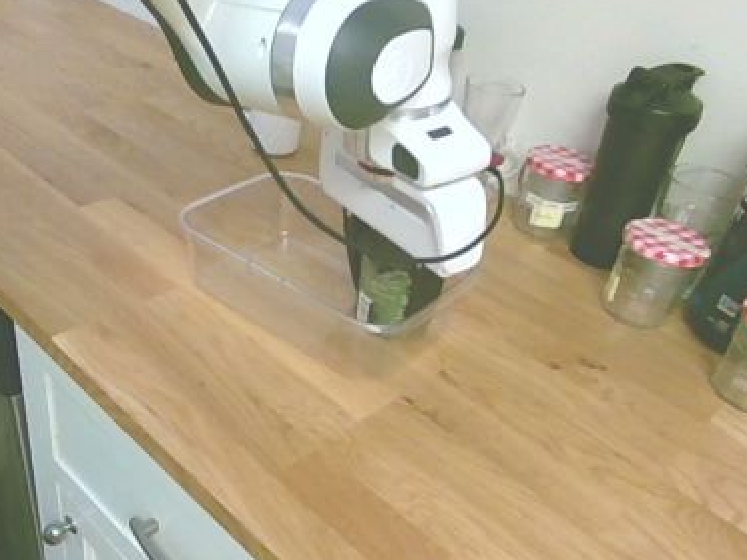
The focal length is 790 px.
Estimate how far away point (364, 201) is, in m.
0.702
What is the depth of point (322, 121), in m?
0.539
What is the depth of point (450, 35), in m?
0.581
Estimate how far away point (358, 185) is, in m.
0.703
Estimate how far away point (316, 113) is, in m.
0.532
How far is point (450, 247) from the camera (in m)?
0.612
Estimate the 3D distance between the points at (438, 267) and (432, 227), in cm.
3.3
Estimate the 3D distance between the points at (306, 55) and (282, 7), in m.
0.042
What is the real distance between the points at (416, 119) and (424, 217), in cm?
7.7
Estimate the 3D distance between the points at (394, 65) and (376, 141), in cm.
9.9
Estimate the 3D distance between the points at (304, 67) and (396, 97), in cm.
6.8
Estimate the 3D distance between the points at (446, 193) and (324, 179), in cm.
18.5
